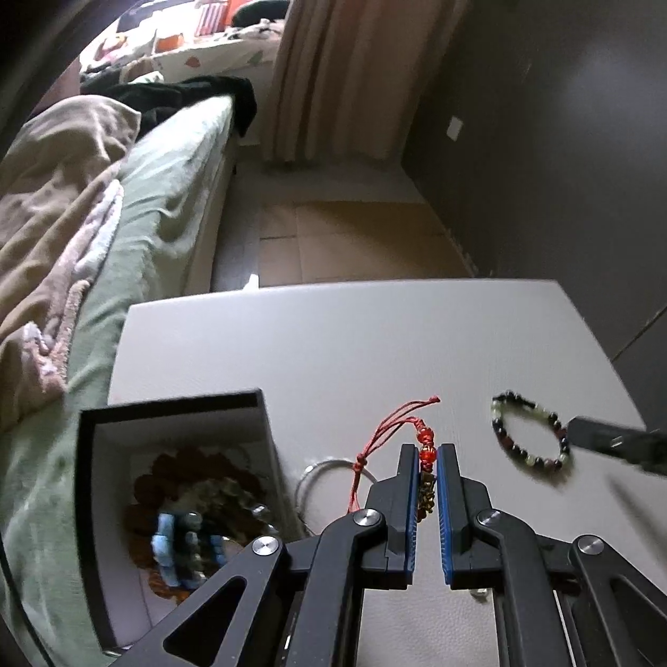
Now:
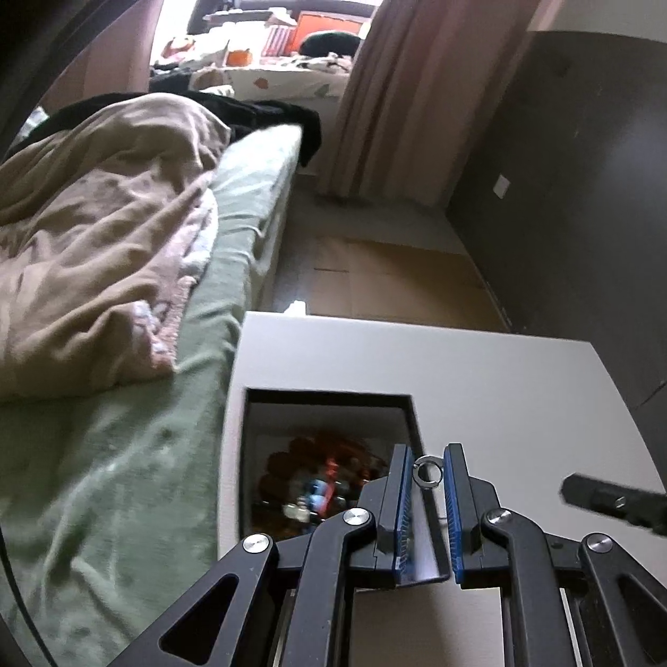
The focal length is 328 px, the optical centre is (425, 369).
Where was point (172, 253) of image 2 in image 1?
[65, 260]
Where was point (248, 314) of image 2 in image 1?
[132, 308]
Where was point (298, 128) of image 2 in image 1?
[228, 98]
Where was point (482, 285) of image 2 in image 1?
[444, 232]
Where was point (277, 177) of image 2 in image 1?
[195, 150]
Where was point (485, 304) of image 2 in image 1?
[447, 252]
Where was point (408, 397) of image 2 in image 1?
[256, 393]
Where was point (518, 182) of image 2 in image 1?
[471, 122]
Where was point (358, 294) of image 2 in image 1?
[307, 259]
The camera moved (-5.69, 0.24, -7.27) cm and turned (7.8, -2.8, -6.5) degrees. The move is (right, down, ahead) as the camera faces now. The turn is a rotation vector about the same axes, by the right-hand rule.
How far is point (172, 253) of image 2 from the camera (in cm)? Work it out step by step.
Match in image 1: (65, 260)
Lens distortion: too large to triangulate
Depth by eye: about 25.4 cm
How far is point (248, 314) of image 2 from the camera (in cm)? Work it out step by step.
Match in image 1: (132, 308)
Lens distortion: too large to triangulate
Depth by eye: about 26.9 cm
